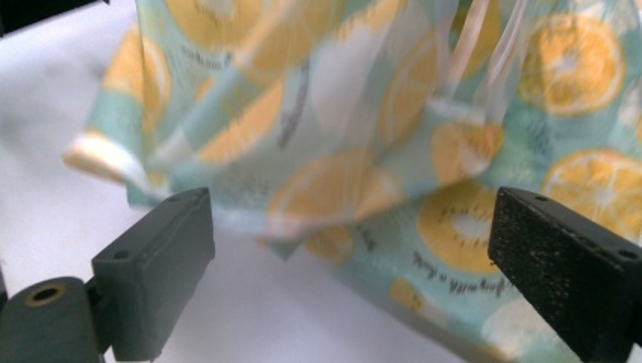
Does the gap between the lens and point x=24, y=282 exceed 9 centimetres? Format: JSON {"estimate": true}
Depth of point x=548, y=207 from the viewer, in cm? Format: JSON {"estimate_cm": 7.9}
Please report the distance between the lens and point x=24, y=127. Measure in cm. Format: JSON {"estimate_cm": 29.6}
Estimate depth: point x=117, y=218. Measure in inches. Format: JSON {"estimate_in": 8.4}
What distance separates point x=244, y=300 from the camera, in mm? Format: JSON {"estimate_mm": 167}
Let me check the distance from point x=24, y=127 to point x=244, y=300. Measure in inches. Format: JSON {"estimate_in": 11.2}
